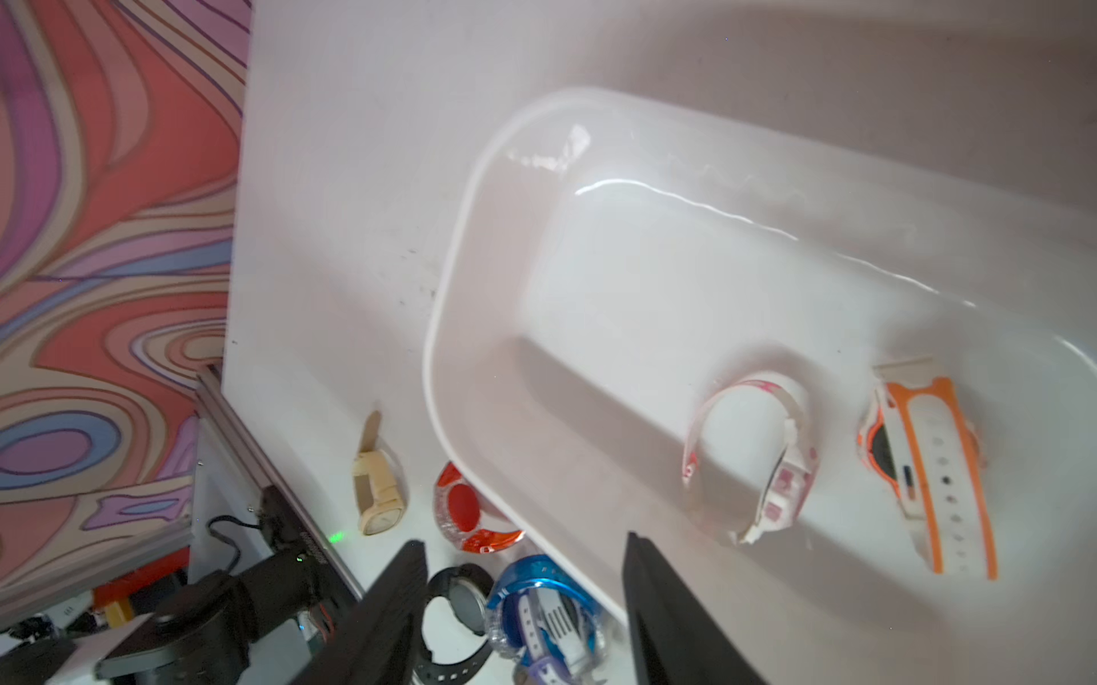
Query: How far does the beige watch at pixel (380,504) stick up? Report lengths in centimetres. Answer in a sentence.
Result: It stands 2.6 cm high.
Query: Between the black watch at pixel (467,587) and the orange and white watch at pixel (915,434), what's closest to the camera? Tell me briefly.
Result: the orange and white watch
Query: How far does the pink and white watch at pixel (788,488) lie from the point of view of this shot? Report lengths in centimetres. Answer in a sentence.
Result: The depth is 14.4 cm.
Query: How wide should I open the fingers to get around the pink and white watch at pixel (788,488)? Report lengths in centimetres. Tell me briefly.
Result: Maybe 5.9 cm.
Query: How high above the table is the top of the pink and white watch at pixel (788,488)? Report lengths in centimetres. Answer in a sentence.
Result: Its top is 3.3 cm up.
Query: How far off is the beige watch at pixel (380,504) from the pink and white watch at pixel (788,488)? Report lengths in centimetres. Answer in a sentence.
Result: My estimate is 28.7 cm.
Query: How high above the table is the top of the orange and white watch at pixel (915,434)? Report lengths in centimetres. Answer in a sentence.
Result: It reaches 3.2 cm.
